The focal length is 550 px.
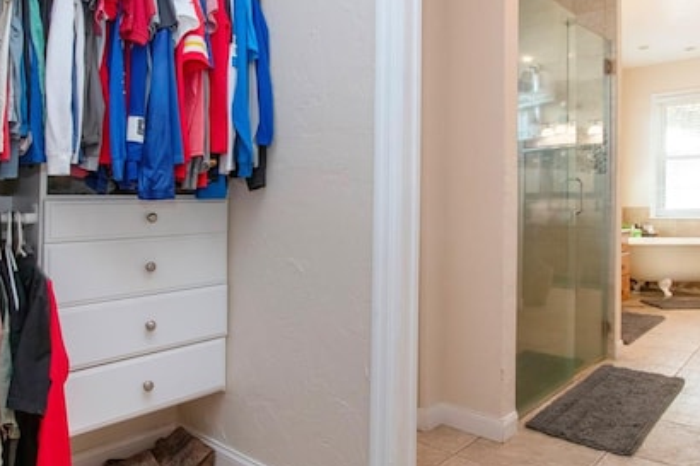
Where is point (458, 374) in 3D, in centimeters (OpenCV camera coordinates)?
(46, 62, 251)

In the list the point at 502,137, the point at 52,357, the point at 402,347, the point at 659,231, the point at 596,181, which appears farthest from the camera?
the point at 659,231

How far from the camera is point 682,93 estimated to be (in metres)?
6.82

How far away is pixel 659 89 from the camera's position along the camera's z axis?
22.8 ft

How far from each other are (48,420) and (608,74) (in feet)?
11.6

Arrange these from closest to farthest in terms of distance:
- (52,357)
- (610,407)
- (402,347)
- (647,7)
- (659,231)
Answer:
(52,357), (402,347), (610,407), (647,7), (659,231)

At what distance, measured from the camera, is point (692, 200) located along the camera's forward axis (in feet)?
22.5

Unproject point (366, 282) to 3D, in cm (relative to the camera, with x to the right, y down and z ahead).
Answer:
(4, 13, 152)

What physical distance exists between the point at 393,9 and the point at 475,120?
1.06 metres

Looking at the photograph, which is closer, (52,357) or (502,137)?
(52,357)

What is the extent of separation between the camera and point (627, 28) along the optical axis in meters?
5.59

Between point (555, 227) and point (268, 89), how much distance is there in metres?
1.86

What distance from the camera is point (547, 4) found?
2884 mm

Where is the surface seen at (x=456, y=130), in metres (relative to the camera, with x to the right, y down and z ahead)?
(0.46, -0.45, 2.48)

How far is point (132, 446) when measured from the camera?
6.36 feet

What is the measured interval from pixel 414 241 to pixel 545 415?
1547mm

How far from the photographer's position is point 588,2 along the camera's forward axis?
372 cm

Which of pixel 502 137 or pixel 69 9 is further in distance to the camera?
pixel 502 137

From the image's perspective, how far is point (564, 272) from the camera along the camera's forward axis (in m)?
3.08

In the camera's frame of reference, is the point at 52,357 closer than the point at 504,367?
Yes

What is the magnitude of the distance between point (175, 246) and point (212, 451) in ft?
2.44

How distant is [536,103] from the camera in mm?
2805

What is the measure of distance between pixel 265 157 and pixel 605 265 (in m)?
2.61
